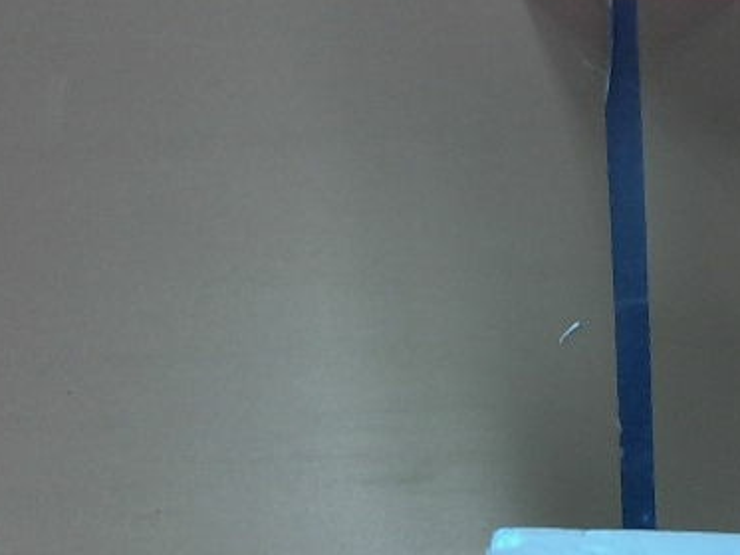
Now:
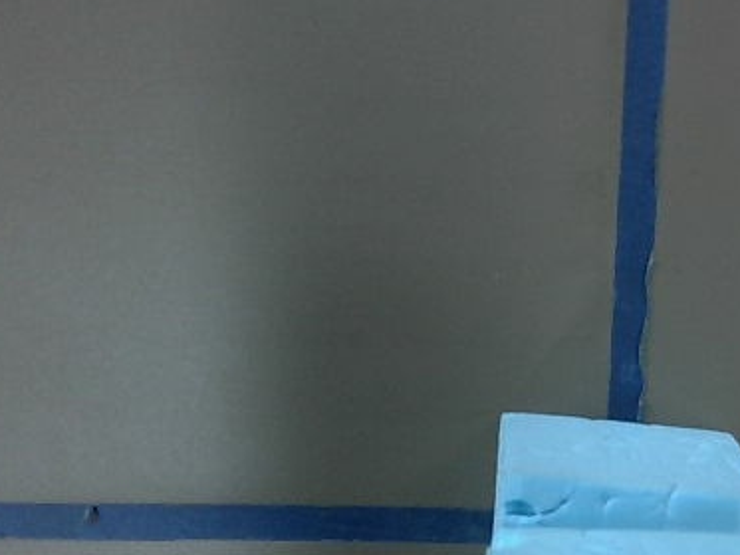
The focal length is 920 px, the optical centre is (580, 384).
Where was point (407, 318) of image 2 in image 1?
out of view
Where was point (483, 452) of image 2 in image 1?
out of view
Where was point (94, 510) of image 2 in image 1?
out of view
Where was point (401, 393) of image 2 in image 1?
out of view
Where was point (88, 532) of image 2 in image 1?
out of view
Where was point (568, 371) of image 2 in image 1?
out of view
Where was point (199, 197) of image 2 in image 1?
out of view
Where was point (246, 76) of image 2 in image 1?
out of view
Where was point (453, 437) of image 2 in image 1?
out of view
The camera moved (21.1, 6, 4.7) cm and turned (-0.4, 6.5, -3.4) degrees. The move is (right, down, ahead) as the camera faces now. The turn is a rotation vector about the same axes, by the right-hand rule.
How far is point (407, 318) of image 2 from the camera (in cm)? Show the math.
Match in image 1: out of view, so can't triangulate
Estimated depth ≈ 23.5 cm
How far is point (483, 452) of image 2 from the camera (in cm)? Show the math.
Match in image 1: out of view, so can't triangulate
Estimated depth ≈ 24.3 cm
